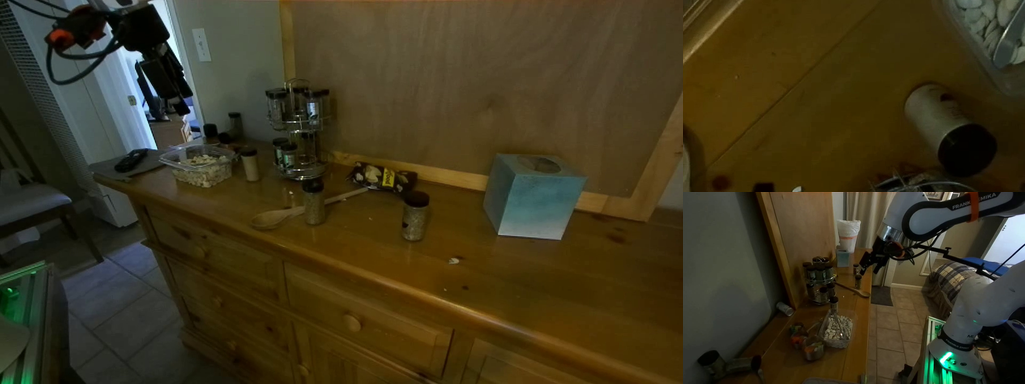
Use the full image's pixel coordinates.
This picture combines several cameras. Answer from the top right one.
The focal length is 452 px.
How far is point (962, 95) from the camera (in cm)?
43.9
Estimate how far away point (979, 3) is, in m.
0.342
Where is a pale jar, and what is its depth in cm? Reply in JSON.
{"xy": [934, 113], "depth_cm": 38.6}
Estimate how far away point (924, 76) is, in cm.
41.7
